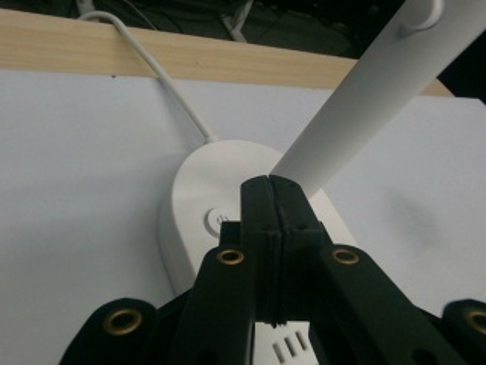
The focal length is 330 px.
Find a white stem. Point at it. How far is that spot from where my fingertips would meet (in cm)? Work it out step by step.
Where the fingertips would meet: pixel (265, 204), depth ≈ 11.4 cm
White stem: pixel (362, 98), depth ≈ 10.7 cm
Forward = object depth - fingertip depth = 10.7 - 11.4 = -0.7 cm
Right of the fingertips ≈ 3.1 cm
Down from the fingertips ≈ -3.5 cm
Total distance = √(forward² + right² + down²) = √((-0.7)² + 3.1² + (-3.5)²) = 4.7 cm
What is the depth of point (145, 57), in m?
0.257
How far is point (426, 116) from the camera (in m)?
0.409
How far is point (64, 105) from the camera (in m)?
0.196
